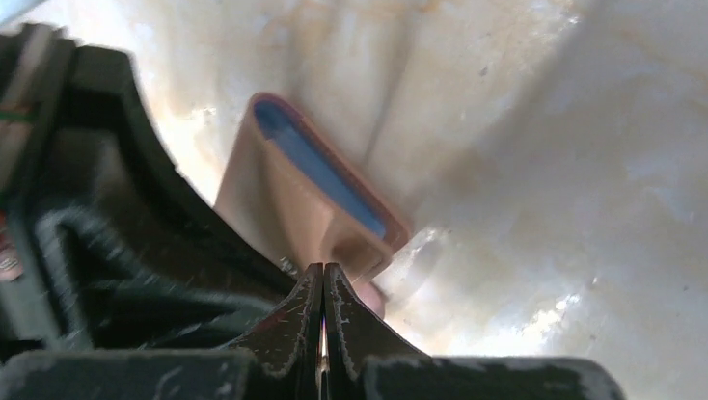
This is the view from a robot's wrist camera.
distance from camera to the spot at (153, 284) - 10 centimeters
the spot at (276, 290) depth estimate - 16 centimeters
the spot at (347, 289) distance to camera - 11 centimeters
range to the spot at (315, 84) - 14 centimeters
